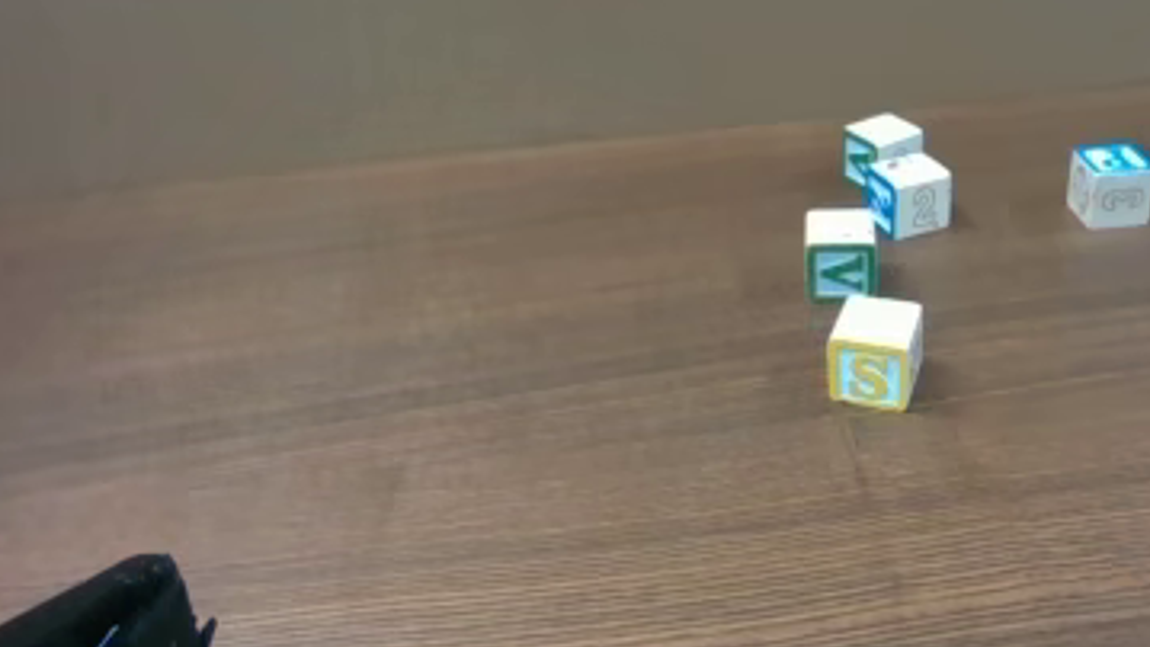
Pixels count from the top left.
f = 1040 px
How wide is the yellow cube where the fingers would close on it?
Options: 2.2 centimetres | 3.5 centimetres
3.5 centimetres
The yellow cube is how far from the camera?
Options: 37.8 centimetres | 17.4 centimetres
37.8 centimetres
